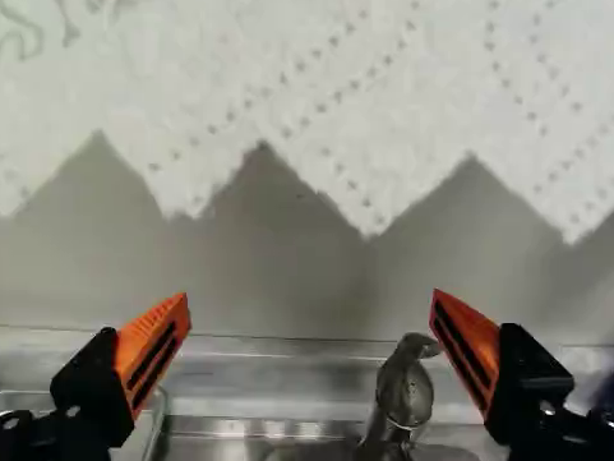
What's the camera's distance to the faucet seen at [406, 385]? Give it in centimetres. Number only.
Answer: 24.5
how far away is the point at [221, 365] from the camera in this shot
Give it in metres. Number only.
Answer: 0.375
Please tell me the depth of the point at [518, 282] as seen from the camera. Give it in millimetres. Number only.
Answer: 333
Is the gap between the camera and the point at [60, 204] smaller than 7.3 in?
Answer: nope
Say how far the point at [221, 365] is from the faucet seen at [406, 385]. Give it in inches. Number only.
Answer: 9.0
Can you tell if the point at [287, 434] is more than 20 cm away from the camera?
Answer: yep
